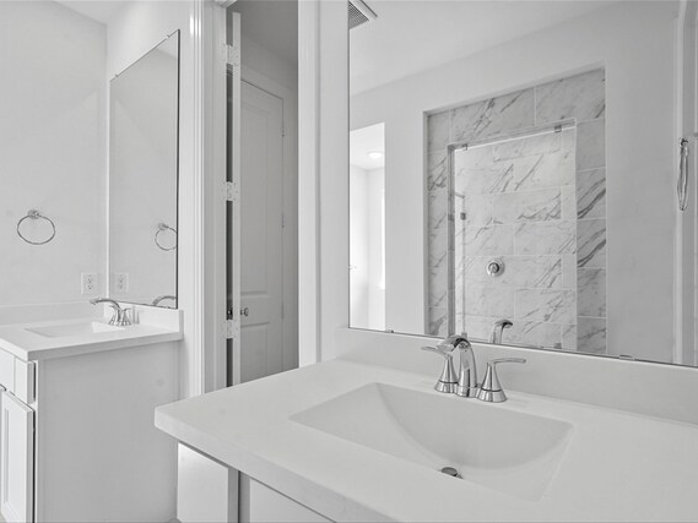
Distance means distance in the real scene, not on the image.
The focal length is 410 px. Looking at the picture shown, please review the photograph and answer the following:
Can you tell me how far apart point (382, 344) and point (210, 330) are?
949 millimetres

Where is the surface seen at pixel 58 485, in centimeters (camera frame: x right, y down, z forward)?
(-105, 81, 154)

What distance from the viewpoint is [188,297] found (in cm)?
181

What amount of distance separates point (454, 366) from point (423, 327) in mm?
165

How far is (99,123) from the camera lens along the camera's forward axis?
8.22 feet

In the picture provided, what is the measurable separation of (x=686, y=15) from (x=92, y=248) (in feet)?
9.11

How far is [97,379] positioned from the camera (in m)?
1.64

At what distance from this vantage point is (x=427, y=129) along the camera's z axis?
3.60 feet

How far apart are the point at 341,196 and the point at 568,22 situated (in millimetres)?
693

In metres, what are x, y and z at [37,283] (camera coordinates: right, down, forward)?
(-1.67, 0.12, 2.28)

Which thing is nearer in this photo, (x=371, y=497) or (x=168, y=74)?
(x=371, y=497)

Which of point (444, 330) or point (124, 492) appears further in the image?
point (124, 492)

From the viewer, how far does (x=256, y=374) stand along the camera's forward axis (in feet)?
8.08

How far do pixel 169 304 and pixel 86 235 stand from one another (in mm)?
946

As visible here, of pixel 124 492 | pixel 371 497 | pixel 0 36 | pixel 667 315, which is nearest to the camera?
pixel 371 497

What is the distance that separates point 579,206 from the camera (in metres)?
0.87

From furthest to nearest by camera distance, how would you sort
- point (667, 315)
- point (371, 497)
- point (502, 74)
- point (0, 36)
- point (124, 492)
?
point (0, 36) > point (124, 492) > point (502, 74) > point (667, 315) > point (371, 497)

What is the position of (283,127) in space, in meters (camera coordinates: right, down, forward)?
(-0.41, -0.85, 2.63)

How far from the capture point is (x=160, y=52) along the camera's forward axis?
2.04 metres

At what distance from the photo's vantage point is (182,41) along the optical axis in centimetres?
190

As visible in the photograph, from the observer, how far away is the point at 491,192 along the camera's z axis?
3.23 ft

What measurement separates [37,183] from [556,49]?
2.55m

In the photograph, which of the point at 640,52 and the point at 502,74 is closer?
the point at 640,52
